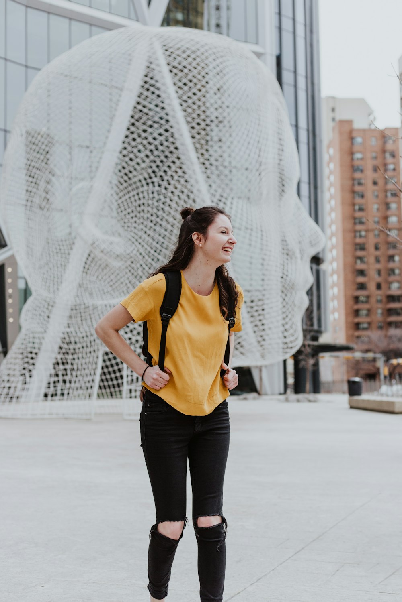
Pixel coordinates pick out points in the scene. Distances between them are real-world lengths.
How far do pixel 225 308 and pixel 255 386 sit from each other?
112 ft

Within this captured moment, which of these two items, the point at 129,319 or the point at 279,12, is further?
the point at 279,12

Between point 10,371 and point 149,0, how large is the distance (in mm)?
23824

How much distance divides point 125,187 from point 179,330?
1455 centimetres

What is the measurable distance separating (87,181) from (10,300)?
13285 mm

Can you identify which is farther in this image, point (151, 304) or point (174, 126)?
point (174, 126)

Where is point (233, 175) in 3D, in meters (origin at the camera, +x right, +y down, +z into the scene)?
(0.73, -2.79, 16.20)

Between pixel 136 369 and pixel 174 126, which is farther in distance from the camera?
pixel 174 126

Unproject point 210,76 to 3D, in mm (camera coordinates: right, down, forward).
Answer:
(204, -4868, 15719)

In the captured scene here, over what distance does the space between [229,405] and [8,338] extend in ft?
30.1

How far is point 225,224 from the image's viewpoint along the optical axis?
9.37 ft

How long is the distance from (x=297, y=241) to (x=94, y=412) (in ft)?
20.7

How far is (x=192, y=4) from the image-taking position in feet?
115

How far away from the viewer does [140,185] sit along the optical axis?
1745 cm

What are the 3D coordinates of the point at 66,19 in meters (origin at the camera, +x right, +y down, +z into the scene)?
(-5.86, -12.34, 31.78)

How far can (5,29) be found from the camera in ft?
97.1

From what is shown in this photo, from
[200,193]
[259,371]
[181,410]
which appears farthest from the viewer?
[259,371]

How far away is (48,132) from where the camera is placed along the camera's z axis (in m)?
16.8

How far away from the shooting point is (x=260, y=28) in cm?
3775

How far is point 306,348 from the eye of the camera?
3772 cm

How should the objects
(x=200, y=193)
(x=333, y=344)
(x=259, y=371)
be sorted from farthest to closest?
(x=333, y=344), (x=259, y=371), (x=200, y=193)

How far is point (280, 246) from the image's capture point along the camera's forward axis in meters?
16.1

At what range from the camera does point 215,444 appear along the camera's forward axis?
2721mm
